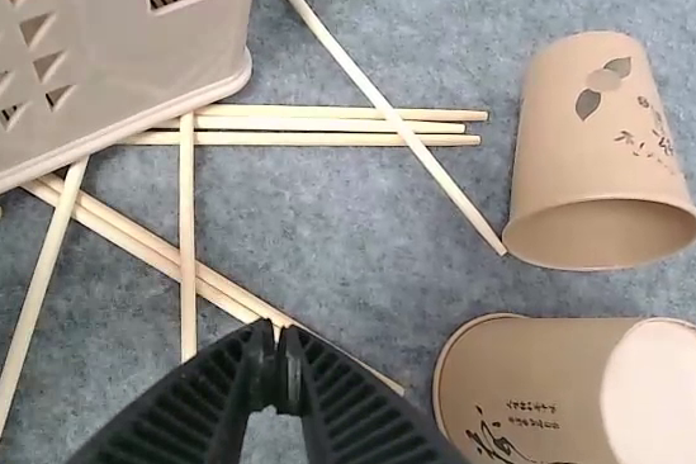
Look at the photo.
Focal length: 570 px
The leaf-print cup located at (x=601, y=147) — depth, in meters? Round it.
0.22 meters
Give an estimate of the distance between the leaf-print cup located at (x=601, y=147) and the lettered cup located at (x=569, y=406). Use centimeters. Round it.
10 centimeters
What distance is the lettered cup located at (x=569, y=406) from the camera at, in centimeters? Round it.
17 centimeters
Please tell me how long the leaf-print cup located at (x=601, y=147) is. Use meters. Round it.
0.10 meters
